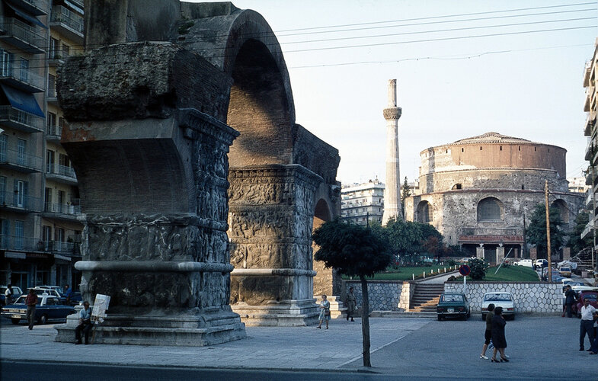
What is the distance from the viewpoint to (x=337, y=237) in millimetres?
13078

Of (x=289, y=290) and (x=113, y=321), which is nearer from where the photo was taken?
(x=113, y=321)

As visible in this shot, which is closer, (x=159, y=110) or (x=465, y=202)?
(x=159, y=110)

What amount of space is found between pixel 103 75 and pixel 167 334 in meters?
5.09

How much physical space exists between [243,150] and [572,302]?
15034 millimetres

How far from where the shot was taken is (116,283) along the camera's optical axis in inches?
591

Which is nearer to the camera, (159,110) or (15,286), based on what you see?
(159,110)

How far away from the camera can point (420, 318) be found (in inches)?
1153

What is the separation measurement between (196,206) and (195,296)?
5.83ft

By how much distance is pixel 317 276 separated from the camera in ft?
88.1

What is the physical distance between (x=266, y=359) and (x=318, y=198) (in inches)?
487

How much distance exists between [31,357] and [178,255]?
3552mm

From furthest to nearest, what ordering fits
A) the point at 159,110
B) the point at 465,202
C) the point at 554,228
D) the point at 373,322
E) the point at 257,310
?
the point at 465,202, the point at 554,228, the point at 373,322, the point at 257,310, the point at 159,110

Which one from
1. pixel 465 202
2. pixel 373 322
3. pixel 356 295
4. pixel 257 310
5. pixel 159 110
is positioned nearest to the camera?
pixel 159 110

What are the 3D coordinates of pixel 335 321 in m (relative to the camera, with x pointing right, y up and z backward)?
(1.21, -4.33, -25.06)

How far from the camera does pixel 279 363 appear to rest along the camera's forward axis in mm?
12016

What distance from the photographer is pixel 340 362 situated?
1257cm

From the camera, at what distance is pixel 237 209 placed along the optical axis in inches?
848

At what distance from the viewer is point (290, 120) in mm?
21531

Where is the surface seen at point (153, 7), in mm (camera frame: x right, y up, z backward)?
(-3100, 3904, -16094)

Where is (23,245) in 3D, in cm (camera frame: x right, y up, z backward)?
(-1239, -248, -3394)

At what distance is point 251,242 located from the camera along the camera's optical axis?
2144cm

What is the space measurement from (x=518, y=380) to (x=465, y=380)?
78 centimetres
